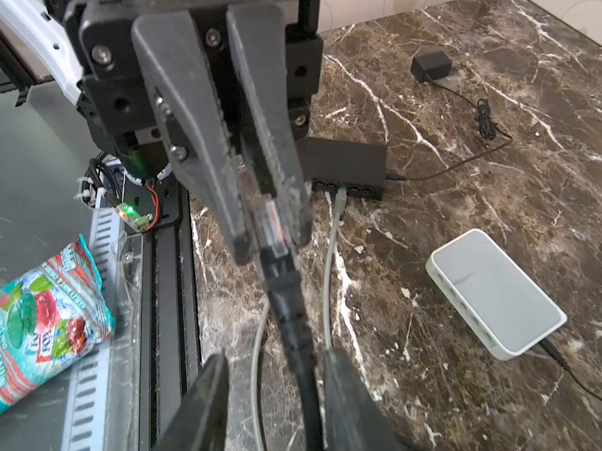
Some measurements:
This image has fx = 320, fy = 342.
### Current distance from fingertips to the black switch seen at (347, 167)?
Around 327 millimeters, I'd say.

